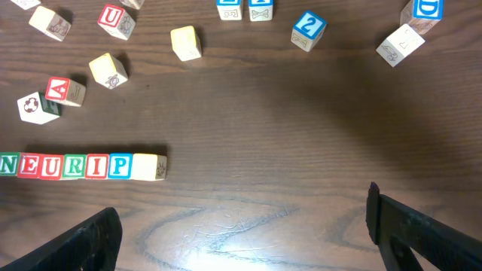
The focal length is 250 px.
Q1. If a strip of tape covers one side edge of the picture far enough to hide the red-faced cube @ <65, 91> but not the yellow-faced cube @ <186, 44>, which edge is it on: right or left?
A1. Left.

Q2. If the arm must approach the yellow-faced cube @ <186, 44> from the side without crossing over the picture cube @ <310, 25> in the image, should it come from the right or left?
A2. Left.

Q3. Pushing the red-faced cube @ <65, 91> in a straight line until it touches the picture cube @ <310, 25>: which way does the red-faced cube @ <65, 91> travel in the camera's view, right or left?
A3. Right.

